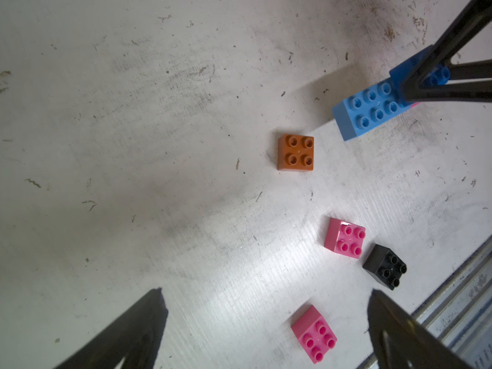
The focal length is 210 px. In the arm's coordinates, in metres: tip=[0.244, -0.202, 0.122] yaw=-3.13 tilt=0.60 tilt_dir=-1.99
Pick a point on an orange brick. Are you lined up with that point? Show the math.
Orange brick: pixel (296, 153)
Going straight down, the gripper lands at: (234, 248)
Error right in the image ≈ 0.057 m
Error up in the image ≈ 0.085 m
Image right, in the arm's axes = (cos(yaw), sin(yaw)) = (cos(-3.13), sin(-3.13)) = (-1.000, -0.012)
Image up, in the arm's axes = (-sin(yaw), cos(yaw)) = (0.012, -1.000)
Move = error right × image right + error up × image up = 0.057 × (-1.000, -0.012) + 0.085 × (0.012, -1.000) = (-0.056, -0.086) m
Target = tip + move = (0.244, -0.202) + (-0.056, -0.086) = (0.188, -0.288) m
Distance to move = √((-0.056)² + (-0.086)²) = 0.103 m
Lined up (within 0.02 m)? 0.103 ≥ 0.02, so no
